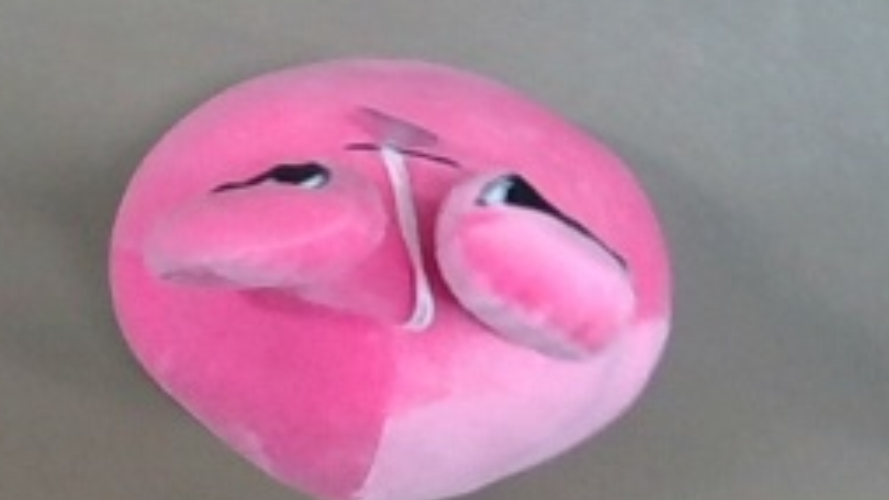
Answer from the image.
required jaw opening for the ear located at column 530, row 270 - 33 millimeters
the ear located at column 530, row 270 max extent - 57 millimeters
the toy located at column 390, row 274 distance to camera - 377 millimeters
